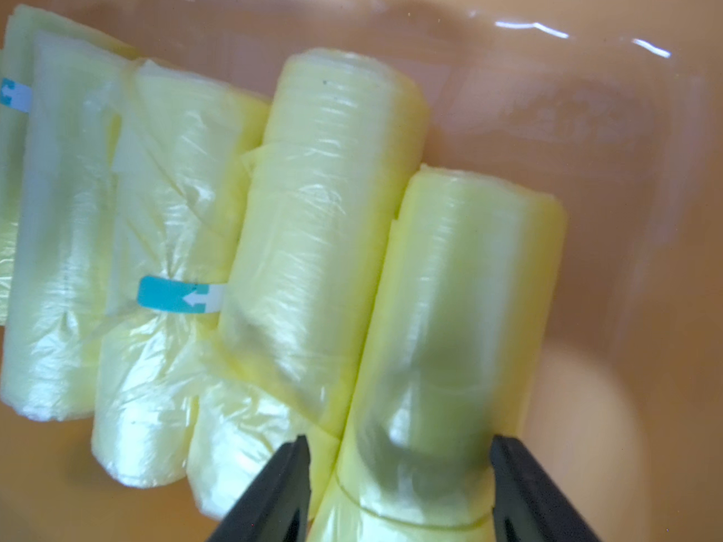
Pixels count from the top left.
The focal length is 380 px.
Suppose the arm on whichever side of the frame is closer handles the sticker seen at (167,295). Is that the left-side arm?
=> yes
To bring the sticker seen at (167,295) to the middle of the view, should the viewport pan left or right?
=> left
